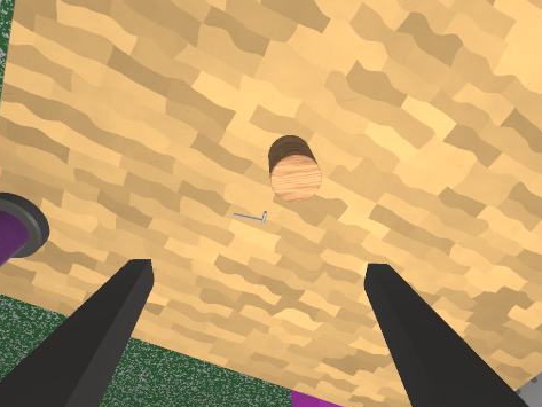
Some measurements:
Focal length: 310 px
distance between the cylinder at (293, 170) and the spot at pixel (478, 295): 0.390 metres
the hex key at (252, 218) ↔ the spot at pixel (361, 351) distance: 0.321 metres
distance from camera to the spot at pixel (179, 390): 1.816 metres
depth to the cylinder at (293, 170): 0.306 metres
